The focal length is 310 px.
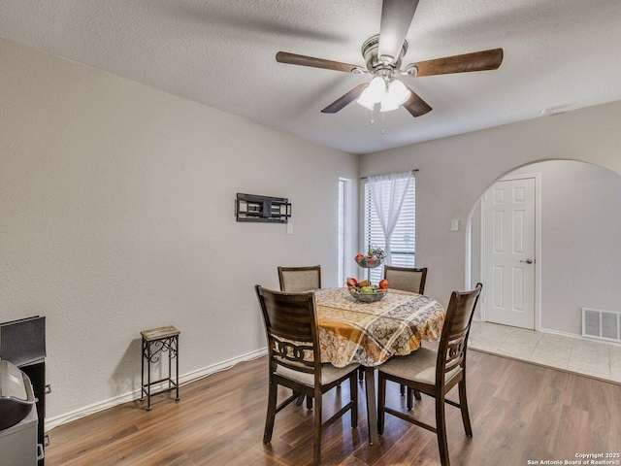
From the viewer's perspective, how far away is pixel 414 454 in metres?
1.75

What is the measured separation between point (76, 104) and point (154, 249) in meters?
1.12

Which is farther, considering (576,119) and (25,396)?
(576,119)

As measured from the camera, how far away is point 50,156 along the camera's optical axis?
1.99 metres

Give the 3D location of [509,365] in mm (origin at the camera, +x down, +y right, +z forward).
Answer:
(1266, 1905, 2936)

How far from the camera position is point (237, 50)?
1938mm

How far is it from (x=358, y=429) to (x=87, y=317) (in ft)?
6.50

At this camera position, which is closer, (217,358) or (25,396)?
(25,396)

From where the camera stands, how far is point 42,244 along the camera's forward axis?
77.2 inches

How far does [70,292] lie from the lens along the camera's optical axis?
2061 mm

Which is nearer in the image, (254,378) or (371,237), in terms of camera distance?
(254,378)

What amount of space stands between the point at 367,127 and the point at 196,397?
117 inches

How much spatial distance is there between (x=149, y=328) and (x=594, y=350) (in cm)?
441

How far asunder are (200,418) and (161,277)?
3.58 feet

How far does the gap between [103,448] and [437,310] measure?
86.9 inches

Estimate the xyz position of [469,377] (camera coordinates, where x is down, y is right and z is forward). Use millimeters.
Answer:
(1271, 1399, 2709)

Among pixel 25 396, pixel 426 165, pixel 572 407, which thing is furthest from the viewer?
pixel 426 165

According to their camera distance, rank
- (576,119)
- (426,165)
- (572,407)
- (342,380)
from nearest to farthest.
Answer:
(342,380) < (572,407) < (576,119) < (426,165)

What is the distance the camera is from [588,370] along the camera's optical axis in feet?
9.23

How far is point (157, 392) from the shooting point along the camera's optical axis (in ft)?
7.87

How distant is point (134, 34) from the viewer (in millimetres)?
1790

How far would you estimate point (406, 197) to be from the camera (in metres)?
4.05

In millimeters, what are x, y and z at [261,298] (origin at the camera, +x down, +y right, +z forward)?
(380, -284, 1780)
